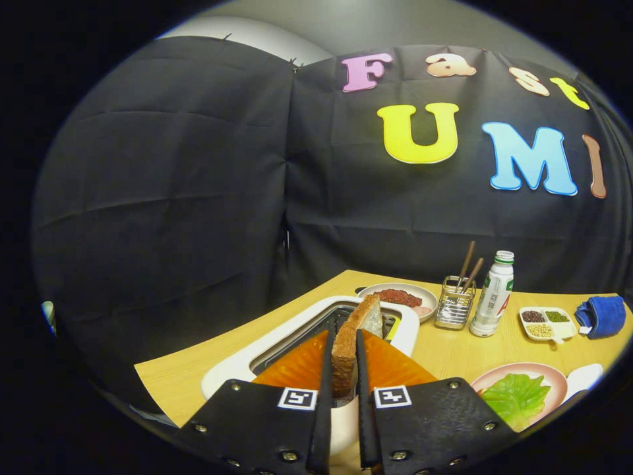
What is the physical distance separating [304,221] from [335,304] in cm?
76.8

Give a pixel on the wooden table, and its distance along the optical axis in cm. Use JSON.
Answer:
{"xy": [446, 353], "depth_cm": 28.7}

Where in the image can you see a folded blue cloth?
[603, 315]

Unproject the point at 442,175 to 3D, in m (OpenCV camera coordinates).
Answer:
(0.426, -0.254, 0.631)

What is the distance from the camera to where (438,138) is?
62.1 centimetres

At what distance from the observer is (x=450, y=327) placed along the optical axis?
13.78 inches

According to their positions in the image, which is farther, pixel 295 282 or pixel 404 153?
pixel 295 282

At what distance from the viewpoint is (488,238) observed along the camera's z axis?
54.9 cm

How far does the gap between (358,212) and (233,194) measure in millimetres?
489

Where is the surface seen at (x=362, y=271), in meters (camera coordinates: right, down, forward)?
(0.180, 0.154, 0.832)

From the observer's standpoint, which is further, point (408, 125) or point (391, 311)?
point (408, 125)

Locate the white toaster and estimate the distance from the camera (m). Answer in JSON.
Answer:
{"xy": [287, 343], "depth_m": 0.164}

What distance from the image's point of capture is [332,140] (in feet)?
2.828

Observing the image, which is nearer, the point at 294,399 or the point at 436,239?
the point at 294,399

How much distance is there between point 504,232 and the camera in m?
0.512

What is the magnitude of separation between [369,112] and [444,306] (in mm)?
879

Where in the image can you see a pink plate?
(548,377)

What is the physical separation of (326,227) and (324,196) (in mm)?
155

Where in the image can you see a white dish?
(581, 377)

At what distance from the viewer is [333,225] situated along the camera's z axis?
888 millimetres

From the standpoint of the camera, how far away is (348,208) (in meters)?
0.845

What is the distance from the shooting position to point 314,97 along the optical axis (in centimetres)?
88.9

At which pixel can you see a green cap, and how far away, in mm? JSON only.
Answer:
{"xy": [504, 257], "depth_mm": 272}
